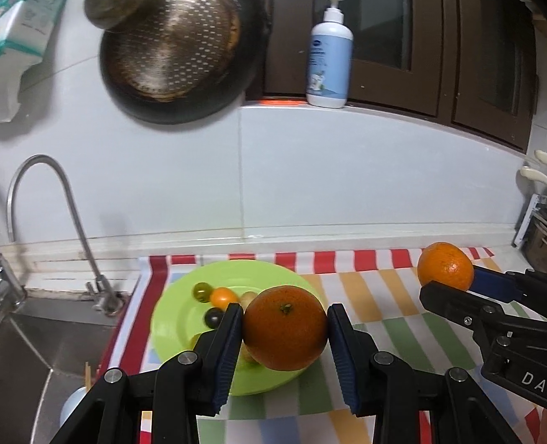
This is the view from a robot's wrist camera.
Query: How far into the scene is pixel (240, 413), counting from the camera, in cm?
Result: I'd estimate 20.1 centimetres.
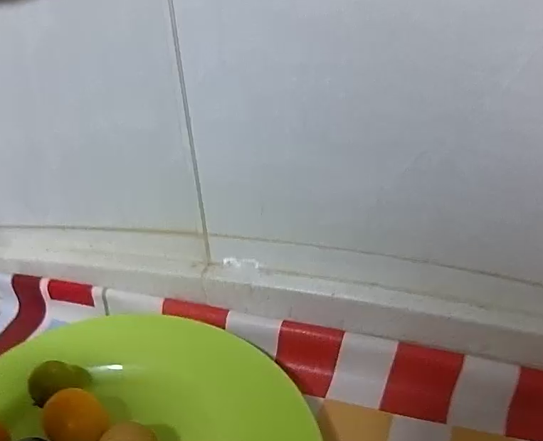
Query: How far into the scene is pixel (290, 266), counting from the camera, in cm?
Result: I'd estimate 24.0 centimetres.
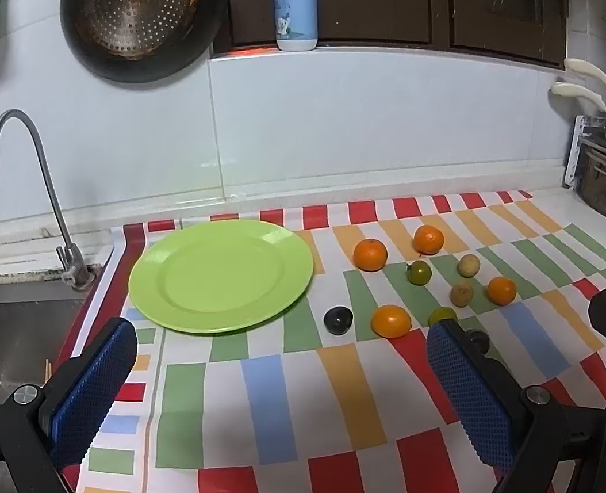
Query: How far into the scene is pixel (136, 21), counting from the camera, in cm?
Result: I'd estimate 32.0 centimetres.
